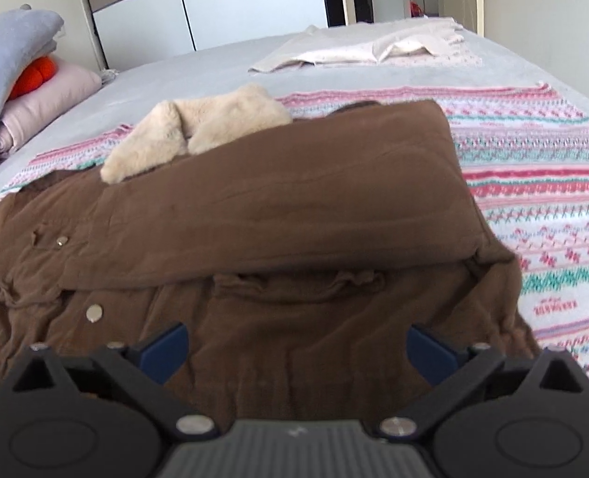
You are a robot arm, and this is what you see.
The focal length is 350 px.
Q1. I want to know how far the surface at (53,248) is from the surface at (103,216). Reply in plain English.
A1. The distance of the surface at (53,248) from the surface at (103,216) is about 7.7 centimeters.

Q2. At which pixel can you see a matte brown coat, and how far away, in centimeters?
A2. (292,205), 28.1 centimeters

